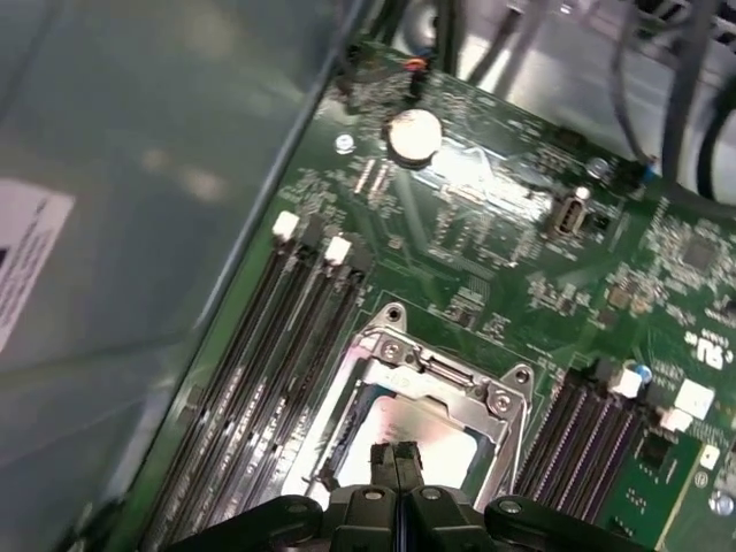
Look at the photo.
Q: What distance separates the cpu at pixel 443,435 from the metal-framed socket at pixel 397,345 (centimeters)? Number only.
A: 3.8
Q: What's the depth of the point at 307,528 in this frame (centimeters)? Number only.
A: 9.9
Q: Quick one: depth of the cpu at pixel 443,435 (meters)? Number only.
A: 0.171
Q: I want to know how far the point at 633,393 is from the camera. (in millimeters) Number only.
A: 162
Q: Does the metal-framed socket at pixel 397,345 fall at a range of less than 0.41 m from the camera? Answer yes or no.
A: yes
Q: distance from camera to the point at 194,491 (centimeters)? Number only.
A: 17.7
